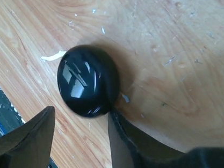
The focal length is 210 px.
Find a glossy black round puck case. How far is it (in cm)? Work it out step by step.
Pixel: (88, 80)
Edges: (81, 45), (95, 117)
Size in pixels = sqrt((95 - 81)**2 + (117 - 45)**2) = 73 px
Actual size ~ 4.7 cm
Depth = focal length * actual size / size in pixels = 210 * 4.7 / 73 = 13.5 cm
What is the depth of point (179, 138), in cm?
12.4
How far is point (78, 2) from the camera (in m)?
0.139
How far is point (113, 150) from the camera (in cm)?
12.5
